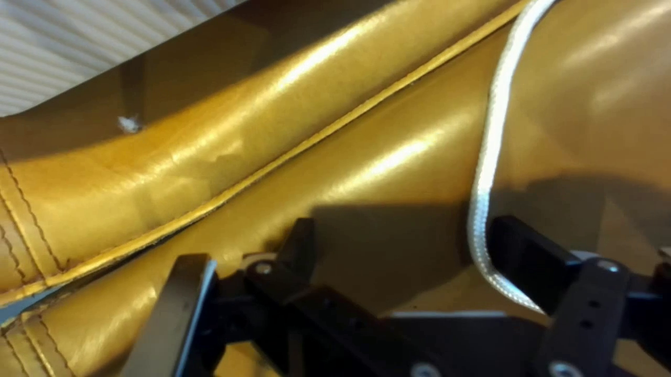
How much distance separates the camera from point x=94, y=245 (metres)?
Estimated at 0.162m.
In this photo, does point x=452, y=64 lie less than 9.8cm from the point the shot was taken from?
no
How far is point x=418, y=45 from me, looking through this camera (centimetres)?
Maybe 16.4cm.
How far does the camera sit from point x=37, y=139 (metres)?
0.165m or so.
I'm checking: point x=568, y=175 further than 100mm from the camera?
yes
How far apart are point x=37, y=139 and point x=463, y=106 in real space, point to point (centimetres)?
Around 18.0cm.
